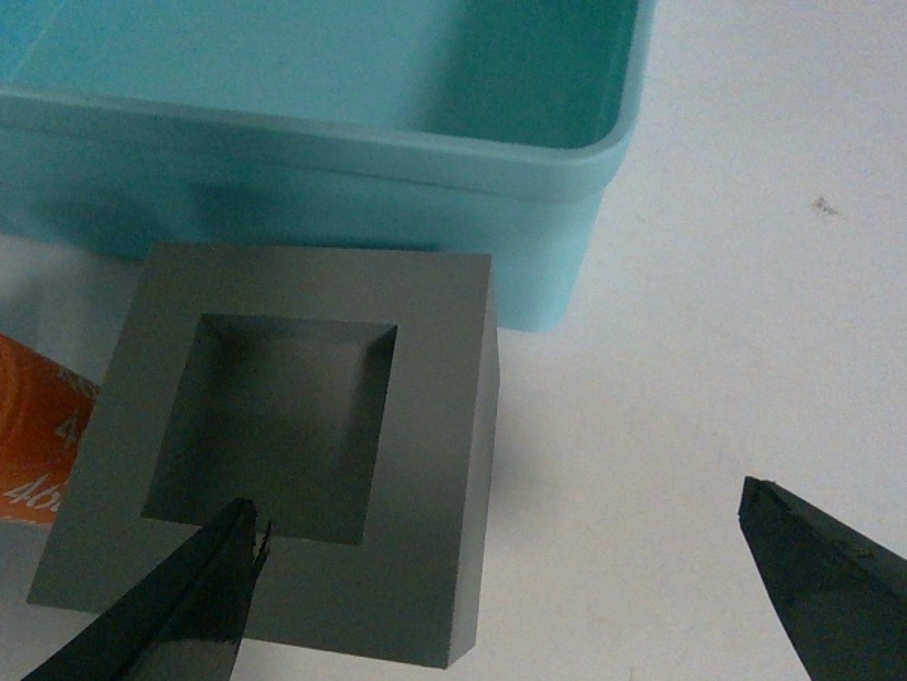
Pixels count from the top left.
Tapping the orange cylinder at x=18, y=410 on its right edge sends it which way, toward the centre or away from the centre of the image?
away from the centre
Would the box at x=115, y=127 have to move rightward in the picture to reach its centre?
yes
